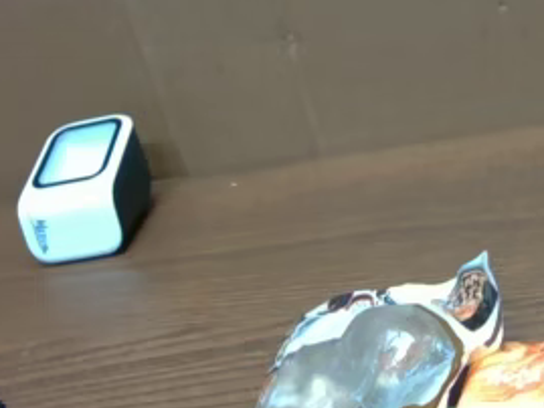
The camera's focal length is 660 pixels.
Estimate how far from the lens pixel (197, 372) is.
a. 61.0 cm
b. 41.3 cm
b
What is the distance between the camera and pixel (227, 213)?
a. 60.3 cm
b. 27.8 cm
c. 130.7 cm
d. 283.2 cm
a
How far into the scene is pixel (464, 93), counting from the camera?
a. 34.9 cm
b. 59.0 cm
c. 20.6 cm
b
What's the camera depth reading for pixel (223, 196)?
a. 63.7 cm
b. 118.9 cm
c. 222.0 cm
d. 414.3 cm
a
